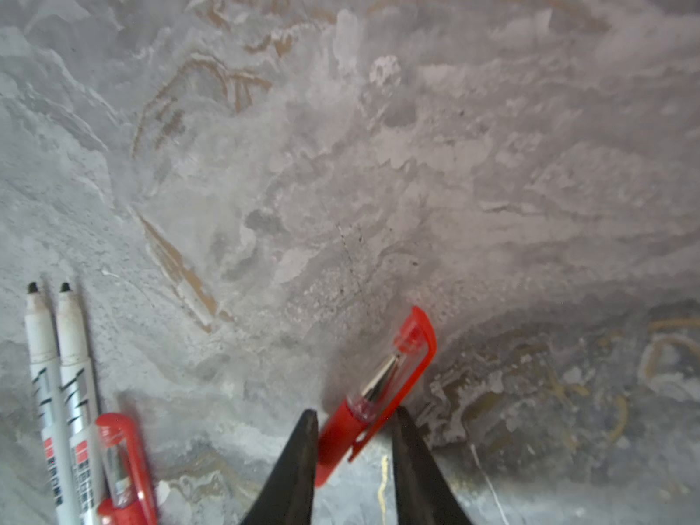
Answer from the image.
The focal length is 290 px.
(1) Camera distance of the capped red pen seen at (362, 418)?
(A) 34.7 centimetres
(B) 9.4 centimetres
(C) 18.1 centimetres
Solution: (B) 9.4 centimetres
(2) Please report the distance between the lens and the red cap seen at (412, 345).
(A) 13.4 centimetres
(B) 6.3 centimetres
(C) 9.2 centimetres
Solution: (C) 9.2 centimetres
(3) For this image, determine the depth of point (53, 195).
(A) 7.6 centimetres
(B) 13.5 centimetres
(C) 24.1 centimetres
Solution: (B) 13.5 centimetres
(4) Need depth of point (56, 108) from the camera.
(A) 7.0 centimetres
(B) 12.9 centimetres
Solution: (B) 12.9 centimetres
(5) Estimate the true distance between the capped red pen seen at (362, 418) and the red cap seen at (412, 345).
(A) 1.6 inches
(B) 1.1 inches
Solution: (B) 1.1 inches
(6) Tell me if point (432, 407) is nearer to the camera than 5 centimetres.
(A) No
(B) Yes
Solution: (A) No
